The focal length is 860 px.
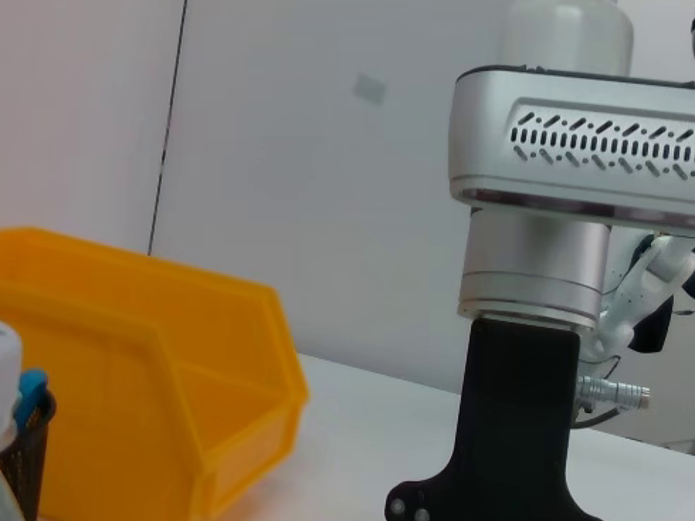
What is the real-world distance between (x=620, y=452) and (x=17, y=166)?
53.2cm

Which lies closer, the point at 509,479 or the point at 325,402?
the point at 509,479

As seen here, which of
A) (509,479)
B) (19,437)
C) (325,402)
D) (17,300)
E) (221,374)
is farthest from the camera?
(325,402)

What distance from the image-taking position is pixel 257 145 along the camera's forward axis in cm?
84.8

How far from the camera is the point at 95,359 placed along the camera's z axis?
0.409 metres

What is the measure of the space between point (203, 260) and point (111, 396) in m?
0.470

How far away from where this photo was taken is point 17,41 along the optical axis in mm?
615

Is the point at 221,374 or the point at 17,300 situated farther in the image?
the point at 221,374

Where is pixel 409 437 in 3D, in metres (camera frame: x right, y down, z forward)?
(0.047, 0.136, 0.662)

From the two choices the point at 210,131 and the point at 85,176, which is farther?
the point at 210,131

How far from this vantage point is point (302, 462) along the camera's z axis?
0.578m

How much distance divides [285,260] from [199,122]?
161 mm

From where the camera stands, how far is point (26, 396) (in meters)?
0.313

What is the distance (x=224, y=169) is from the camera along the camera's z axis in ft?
2.816

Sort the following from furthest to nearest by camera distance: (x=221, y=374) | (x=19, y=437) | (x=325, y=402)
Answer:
1. (x=325, y=402)
2. (x=221, y=374)
3. (x=19, y=437)

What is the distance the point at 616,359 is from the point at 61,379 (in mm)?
1737

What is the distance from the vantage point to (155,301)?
0.539 m

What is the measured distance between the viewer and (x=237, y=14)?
0.836 metres

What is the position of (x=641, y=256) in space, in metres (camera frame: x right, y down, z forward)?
(0.663, -0.009, 1.976)

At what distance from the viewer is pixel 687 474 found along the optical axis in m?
0.702

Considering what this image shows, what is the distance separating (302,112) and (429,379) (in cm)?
28.5

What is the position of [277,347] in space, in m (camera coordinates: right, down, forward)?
(-0.043, 0.053, 0.521)

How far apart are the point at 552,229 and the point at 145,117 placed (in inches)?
22.09
